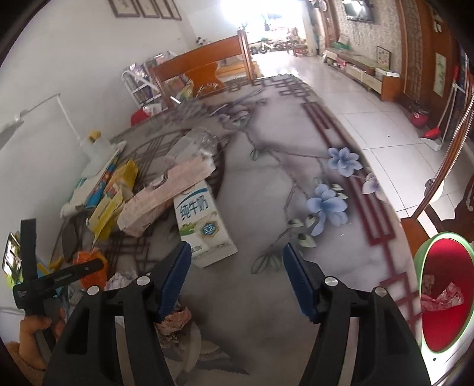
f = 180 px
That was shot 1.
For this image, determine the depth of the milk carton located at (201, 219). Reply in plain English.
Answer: I'd say 207 mm.
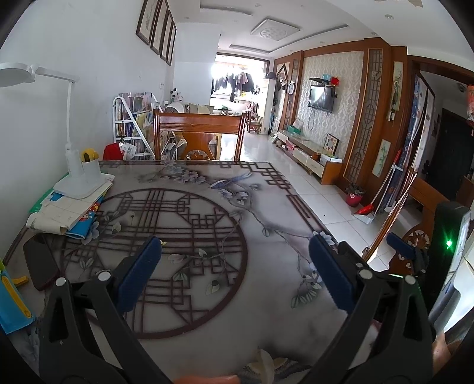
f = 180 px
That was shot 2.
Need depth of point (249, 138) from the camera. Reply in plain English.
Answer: The depth is 4368 mm.
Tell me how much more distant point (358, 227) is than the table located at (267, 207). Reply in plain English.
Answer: By about 1163 mm.
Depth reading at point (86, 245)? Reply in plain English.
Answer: 281 mm.
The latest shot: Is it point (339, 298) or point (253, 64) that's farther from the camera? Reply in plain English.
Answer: Point (253, 64) lies farther out.
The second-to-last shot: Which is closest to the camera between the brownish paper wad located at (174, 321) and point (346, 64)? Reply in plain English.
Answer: The brownish paper wad located at (174, 321) is closer.
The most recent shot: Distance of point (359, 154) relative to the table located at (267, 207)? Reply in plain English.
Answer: ~2352 mm
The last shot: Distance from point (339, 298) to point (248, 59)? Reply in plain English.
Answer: Roughly 5727 mm in a straight line.
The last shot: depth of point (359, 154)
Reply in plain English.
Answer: Point (359, 154) sits about 2111 mm away.
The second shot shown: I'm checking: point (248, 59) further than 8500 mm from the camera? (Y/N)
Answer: N
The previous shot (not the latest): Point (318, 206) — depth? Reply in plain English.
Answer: 215 mm, roughly.
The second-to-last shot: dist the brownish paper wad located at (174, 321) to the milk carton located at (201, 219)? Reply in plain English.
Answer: Roughly 119 mm in a straight line.
